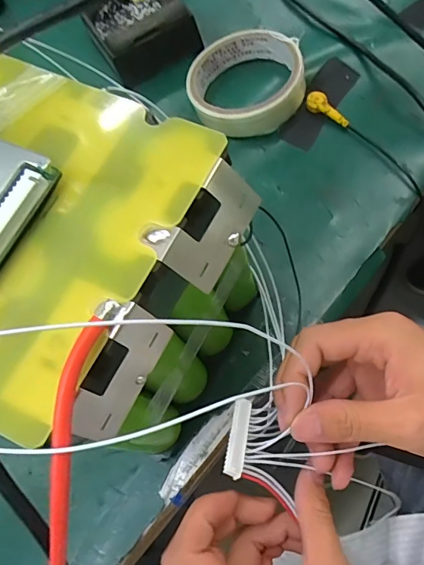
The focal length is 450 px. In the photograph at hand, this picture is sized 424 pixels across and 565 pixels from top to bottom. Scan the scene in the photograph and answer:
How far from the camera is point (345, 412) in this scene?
0.686ft

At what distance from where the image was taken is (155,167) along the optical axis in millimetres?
192

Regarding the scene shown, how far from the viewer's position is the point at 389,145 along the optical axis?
34.1 cm

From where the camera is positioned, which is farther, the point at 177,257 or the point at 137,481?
the point at 137,481

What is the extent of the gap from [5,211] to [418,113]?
29.6 centimetres

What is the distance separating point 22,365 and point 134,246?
58 mm

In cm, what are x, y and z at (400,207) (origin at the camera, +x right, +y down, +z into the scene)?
(13.9, -5.4, 31.7)

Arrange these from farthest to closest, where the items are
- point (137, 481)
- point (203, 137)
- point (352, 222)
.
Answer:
1. point (352, 222)
2. point (137, 481)
3. point (203, 137)

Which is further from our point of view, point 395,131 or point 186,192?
point 395,131

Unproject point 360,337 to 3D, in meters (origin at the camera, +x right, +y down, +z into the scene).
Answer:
(0.075, 0.028, 0.215)

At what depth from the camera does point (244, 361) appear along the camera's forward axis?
298 millimetres

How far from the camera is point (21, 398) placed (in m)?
0.165

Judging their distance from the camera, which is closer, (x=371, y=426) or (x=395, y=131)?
(x=371, y=426)

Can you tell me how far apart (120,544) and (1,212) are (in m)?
0.200

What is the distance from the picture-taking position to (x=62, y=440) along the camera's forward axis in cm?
15.1

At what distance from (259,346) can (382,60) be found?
250mm

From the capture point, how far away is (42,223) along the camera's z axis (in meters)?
0.194

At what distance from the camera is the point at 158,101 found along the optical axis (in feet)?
1.321

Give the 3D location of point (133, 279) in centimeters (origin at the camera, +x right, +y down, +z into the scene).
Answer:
(-2.7, 0.0, 17.5)

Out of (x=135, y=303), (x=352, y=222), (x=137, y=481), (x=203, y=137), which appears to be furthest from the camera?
(x=352, y=222)

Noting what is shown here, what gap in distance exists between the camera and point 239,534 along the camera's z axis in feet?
0.761

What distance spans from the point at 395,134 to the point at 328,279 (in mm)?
133

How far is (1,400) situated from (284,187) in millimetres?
247
